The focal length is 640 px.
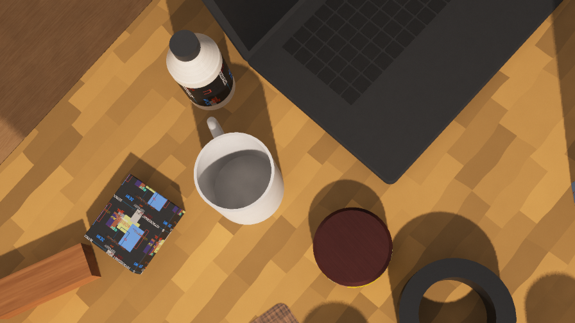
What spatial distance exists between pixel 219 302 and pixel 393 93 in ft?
1.015

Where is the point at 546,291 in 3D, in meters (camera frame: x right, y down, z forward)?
(0.276, 0.139, 0.683)

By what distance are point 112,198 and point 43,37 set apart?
114.1cm

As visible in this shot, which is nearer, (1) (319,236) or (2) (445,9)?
(1) (319,236)

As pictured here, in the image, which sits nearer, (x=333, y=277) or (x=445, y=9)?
(x=333, y=277)

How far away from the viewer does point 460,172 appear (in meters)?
0.723

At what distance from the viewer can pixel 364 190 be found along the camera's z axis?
28.75 inches

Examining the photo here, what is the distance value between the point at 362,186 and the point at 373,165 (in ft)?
0.092

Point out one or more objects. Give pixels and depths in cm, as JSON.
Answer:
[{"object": "can", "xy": [352, 247], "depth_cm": 68.1}, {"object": "mug", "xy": [238, 176], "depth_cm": 74.6}, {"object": "box", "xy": [134, 224], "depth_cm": 72.1}, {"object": "bottle", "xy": [200, 70], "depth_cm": 67.8}]

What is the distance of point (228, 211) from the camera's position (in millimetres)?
650

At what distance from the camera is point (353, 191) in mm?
731

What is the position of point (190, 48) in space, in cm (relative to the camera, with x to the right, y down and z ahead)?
(-9.9, -11.6, 65.5)

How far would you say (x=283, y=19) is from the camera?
2.542 feet

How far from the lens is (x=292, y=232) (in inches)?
28.64

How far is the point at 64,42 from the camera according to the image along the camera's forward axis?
1.700 meters

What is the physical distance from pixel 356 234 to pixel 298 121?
0.158 metres

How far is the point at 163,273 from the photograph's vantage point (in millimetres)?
732

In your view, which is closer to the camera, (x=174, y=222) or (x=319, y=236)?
(x=319, y=236)
